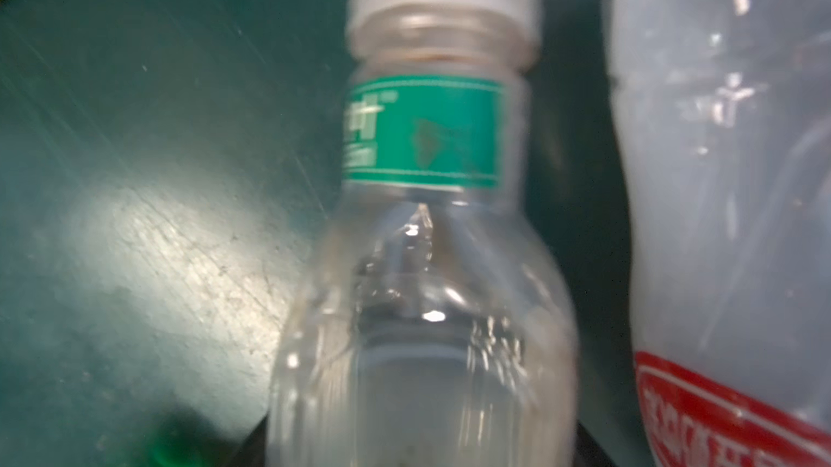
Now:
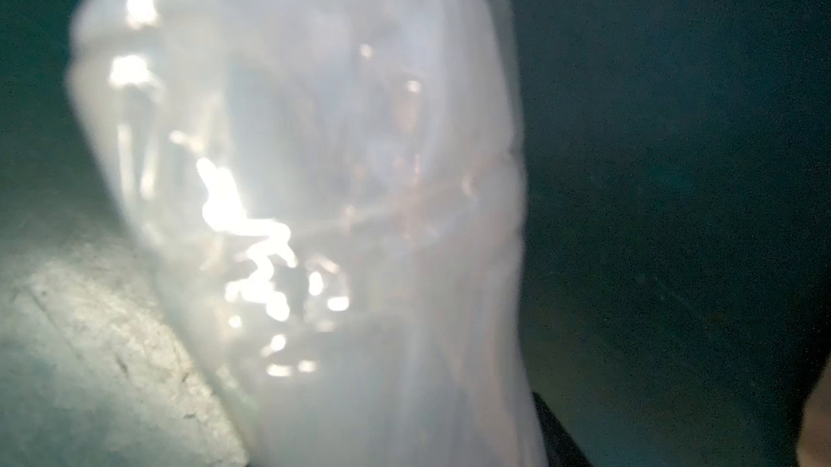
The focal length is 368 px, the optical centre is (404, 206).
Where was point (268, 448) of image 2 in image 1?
moved
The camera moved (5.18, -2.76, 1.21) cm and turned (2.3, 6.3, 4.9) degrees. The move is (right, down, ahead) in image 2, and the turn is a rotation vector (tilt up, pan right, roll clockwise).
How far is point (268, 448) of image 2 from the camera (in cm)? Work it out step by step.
In image 1: it moved, so can't triangulate
Depth ≈ 7.7 cm
